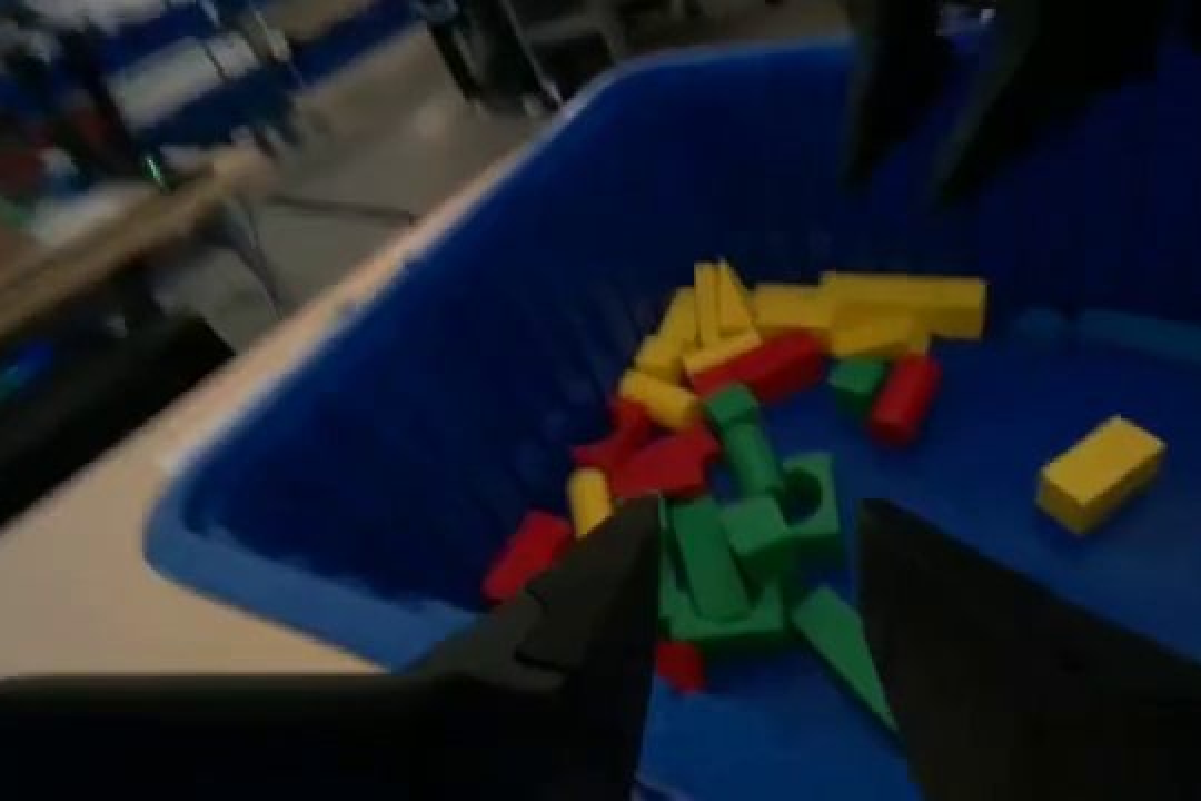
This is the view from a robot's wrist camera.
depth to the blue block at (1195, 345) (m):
0.427
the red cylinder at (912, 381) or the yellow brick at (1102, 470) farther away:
red cylinder
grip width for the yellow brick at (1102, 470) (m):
0.039
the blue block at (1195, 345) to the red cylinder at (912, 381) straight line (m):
0.165
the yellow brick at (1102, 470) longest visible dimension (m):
0.068
